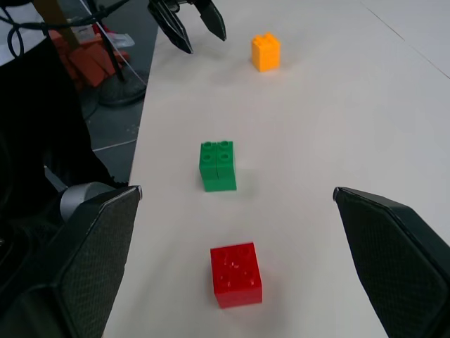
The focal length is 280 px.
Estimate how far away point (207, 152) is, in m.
0.25
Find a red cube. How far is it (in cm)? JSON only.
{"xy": [236, 278], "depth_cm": 17.2}
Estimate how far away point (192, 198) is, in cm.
26.3
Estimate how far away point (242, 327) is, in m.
0.19
